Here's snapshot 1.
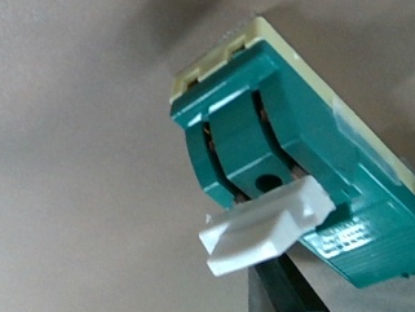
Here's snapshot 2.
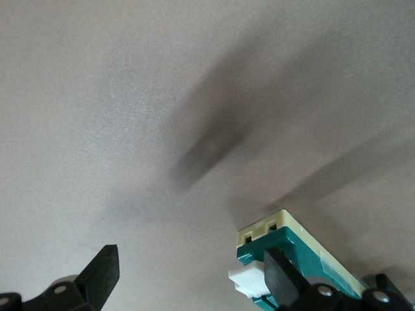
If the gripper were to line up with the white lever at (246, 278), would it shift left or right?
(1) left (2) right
2
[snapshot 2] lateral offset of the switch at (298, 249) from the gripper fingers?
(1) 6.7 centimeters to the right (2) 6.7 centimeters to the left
1
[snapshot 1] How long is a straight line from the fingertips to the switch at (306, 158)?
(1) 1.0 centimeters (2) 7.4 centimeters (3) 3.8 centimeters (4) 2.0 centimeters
2
